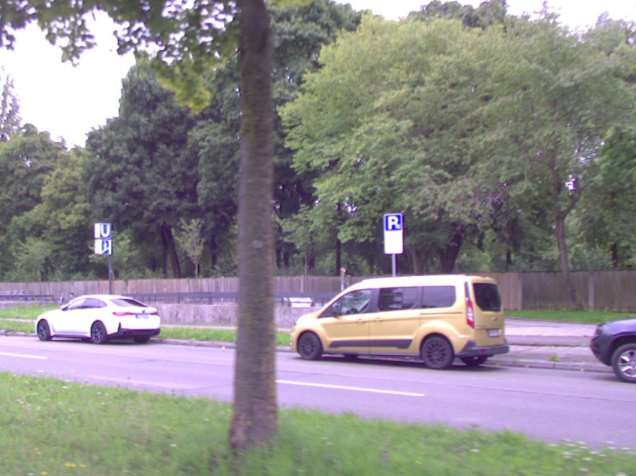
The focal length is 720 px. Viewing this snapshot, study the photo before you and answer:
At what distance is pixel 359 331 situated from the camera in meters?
15.1

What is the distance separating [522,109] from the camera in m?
27.4

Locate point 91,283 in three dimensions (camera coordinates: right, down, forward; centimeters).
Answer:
(-1699, 334, 5222)

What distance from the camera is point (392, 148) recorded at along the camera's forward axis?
31.7m

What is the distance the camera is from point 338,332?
15443mm

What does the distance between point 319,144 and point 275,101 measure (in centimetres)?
3091

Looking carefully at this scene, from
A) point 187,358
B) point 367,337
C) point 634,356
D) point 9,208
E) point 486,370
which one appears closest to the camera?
point 634,356

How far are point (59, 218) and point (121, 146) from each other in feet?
34.2

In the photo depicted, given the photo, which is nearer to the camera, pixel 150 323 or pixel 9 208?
pixel 150 323

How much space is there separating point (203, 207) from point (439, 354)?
35.4 metres

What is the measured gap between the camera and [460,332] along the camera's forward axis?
45.6 ft

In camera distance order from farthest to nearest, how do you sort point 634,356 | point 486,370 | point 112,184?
point 112,184 → point 486,370 → point 634,356

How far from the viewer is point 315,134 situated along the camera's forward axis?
36.4 metres

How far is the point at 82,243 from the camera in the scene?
58.6 m

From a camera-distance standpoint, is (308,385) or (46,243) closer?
(308,385)

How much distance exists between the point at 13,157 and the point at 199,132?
80.2 ft

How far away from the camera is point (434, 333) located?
14.4 metres

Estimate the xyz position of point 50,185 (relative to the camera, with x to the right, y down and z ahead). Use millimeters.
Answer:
(-23019, -4371, 59894)

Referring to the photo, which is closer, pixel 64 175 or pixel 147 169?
pixel 147 169

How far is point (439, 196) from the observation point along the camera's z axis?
2694cm

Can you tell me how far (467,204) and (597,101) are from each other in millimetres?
5172

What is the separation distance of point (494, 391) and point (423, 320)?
150 inches

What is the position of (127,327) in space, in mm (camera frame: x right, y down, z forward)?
(-5505, 2527, 20251)
